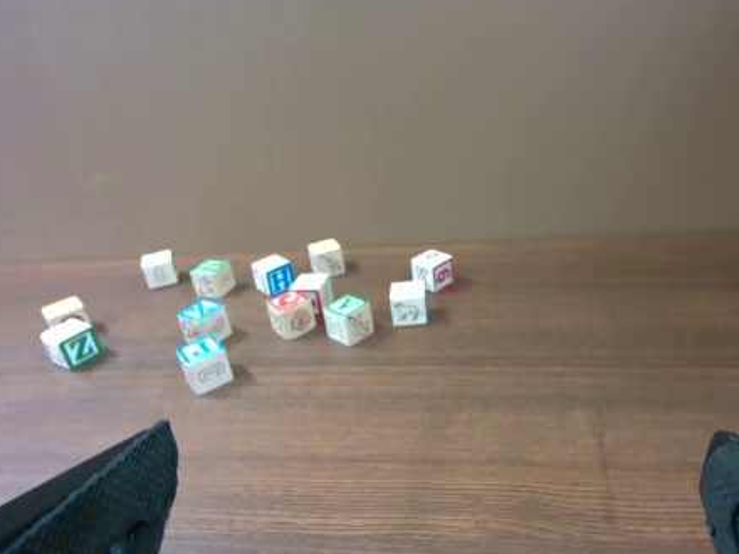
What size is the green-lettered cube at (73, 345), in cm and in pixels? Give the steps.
True size ≈ 4.0 cm
Endpoints: (62, 323), (83, 365)
Size in the image = sqrt((83 - 62)^2 + (365 - 323)^2) = 47 px
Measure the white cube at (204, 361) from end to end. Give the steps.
True size ≈ 3.9 cm
Endpoints: (196, 341), (214, 388)
Size in the image = sqrt((214 - 196)^2 + (388 - 341)^2) = 50 px
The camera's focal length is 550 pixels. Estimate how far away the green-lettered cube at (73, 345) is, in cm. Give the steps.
Depth = focal length * true size / size in the image = 550 * 4.0 / 47 = 46.8 cm
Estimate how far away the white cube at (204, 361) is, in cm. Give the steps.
Depth = focal length * true size / size in the image = 550 * 3.9 / 50 = 42.9 cm
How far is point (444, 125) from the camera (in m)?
0.576
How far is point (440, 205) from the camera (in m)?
0.618
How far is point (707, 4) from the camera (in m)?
0.505
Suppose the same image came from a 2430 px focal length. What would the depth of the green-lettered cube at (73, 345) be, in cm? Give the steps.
Depth = focal length * true size / size in the image = 2430 * 4.0 / 47 = 206.8 cm
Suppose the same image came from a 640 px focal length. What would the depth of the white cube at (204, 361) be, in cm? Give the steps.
Depth = focal length * true size / size in the image = 640 * 3.9 / 50 = 49.9 cm
